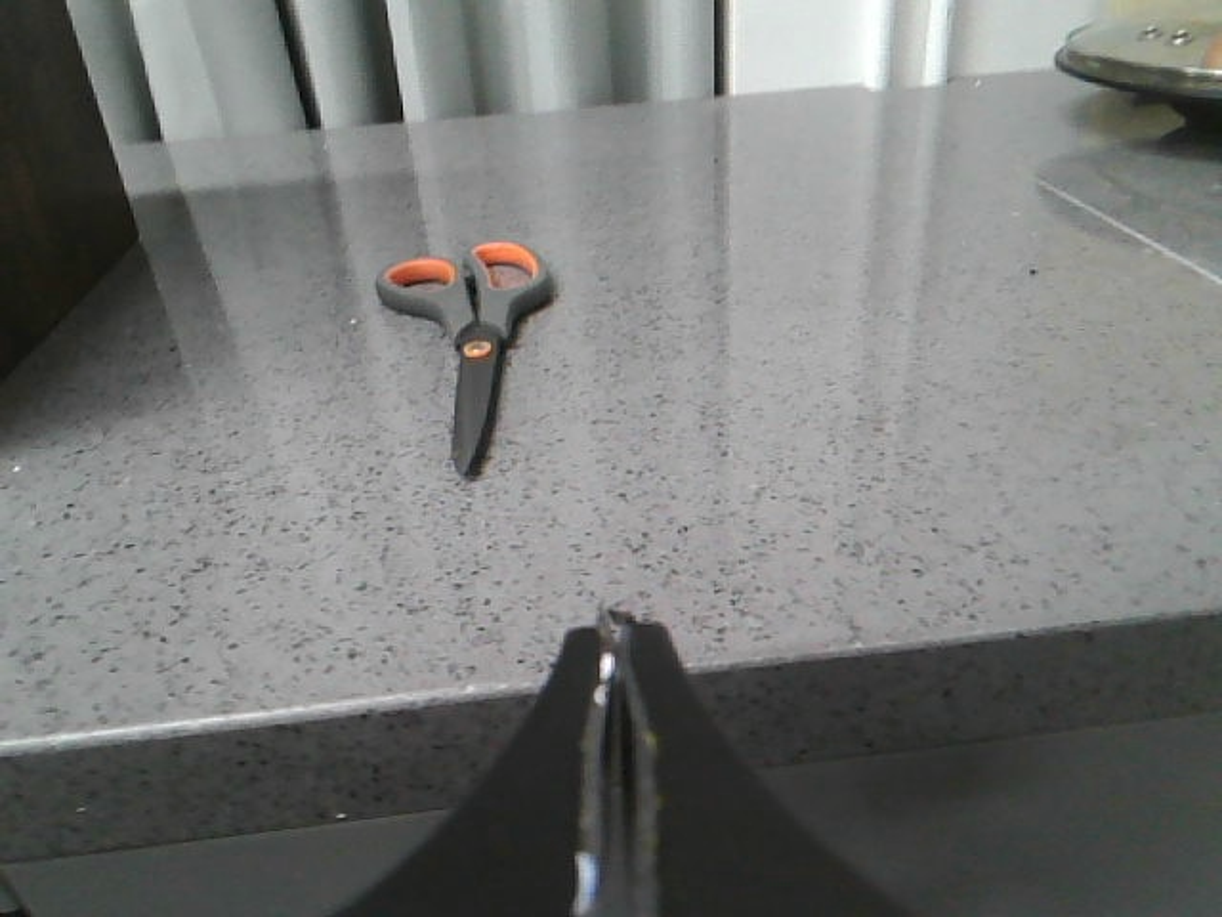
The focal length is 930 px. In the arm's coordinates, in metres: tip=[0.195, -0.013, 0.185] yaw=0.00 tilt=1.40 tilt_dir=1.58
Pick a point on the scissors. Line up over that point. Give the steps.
Scissors: pixel (482, 300)
Where the gripper would land: below the picture
Error right in the picture ≈ -0.061 m
Error up in the picture ≈ 0.298 m
Picture right, in the arm's axes = (cos(yaw), sin(yaw)) = (cos(0.00), sin(0.00)) = (1.000, 0.000)
Picture up, in the arm's axes = (-sin(yaw), cos(yaw)) = (0.000, 1.000)
Move = error right × picture right + error up × picture up = -0.061 × (1.000, 0.000) + 0.298 × (0.000, 1.000) = (-0.061, 0.298) m
Goal = tip + move = (0.195, -0.013) + (-0.061, 0.298) = (0.134, 0.285) m
Distance to move = √((-0.061)² + 0.298²) = 0.304 m
Lined up to begin with (within 0.02 m)? 0.304 ≥ 0.02, so no
